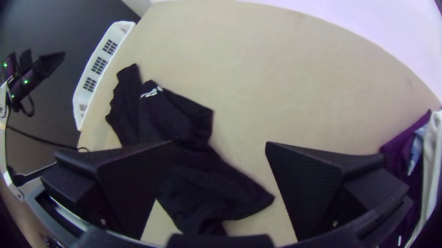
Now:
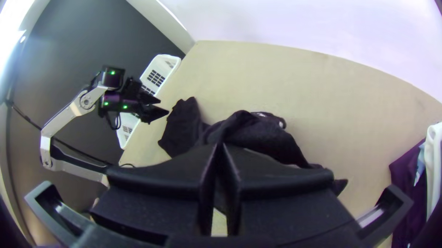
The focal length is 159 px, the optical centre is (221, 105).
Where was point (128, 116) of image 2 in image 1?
[83, 93]
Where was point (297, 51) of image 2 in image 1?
[266, 10]
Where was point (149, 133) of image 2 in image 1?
[100, 109]
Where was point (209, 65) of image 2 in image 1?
[162, 27]
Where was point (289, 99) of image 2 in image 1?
[255, 62]
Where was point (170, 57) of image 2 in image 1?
[125, 23]
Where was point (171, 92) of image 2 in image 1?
[122, 60]
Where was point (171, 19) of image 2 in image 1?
out of view
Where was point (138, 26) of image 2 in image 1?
out of view
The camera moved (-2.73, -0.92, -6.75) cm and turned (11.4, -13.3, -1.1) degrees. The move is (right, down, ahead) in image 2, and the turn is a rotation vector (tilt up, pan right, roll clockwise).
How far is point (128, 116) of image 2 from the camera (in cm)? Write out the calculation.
Match in image 1: (83, 93)
Lens distortion: too large to triangulate
Estimated depth: about 96.7 cm
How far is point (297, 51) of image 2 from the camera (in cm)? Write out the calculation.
Match in image 1: (266, 10)
Lens distortion: too large to triangulate
Estimated depth: about 38.4 cm
